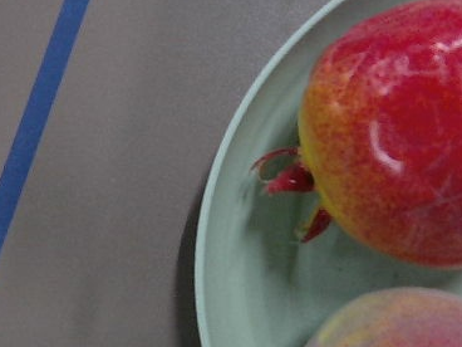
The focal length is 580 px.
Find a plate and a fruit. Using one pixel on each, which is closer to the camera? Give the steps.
Plate: at (266, 288), depth ≈ 20.6 cm
Fruit: at (435, 122), depth ≈ 15.2 cm
Depths: 15.2 < 20.6
Closer to the camera: fruit
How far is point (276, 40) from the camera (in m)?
0.229
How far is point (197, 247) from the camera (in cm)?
19.5
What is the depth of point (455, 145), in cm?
15.0
